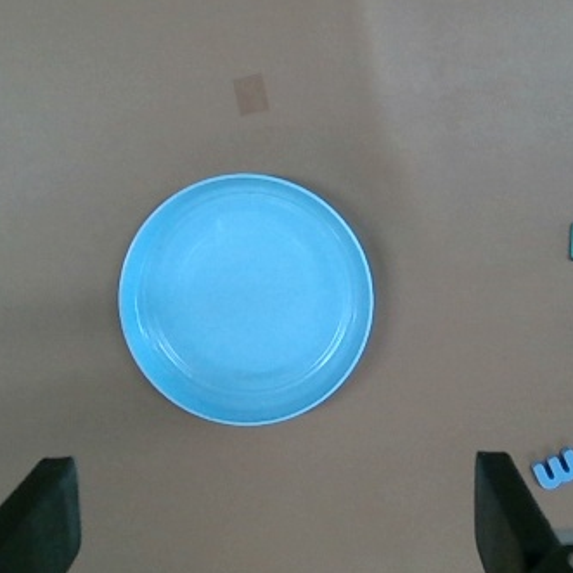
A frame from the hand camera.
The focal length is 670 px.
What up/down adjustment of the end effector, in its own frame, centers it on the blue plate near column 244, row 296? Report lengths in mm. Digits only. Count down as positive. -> 37
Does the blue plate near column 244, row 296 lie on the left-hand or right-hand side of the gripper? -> left
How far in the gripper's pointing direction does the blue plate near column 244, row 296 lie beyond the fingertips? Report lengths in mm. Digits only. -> 373
